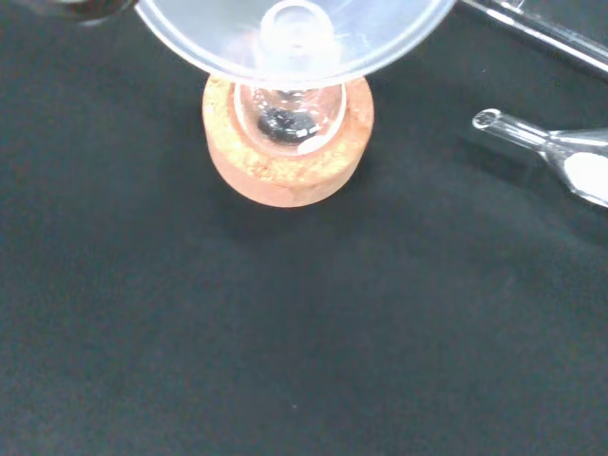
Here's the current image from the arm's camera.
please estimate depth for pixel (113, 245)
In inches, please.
Maybe 10.6 in.
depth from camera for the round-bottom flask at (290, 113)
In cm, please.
Looks like 25.3 cm.
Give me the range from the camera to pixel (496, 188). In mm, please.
The camera is 298 mm from pixel (496, 188).
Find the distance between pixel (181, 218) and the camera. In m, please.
About 0.275 m.
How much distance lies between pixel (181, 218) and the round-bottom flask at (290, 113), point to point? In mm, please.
It comes to 73 mm.
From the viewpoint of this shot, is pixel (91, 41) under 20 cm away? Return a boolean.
false
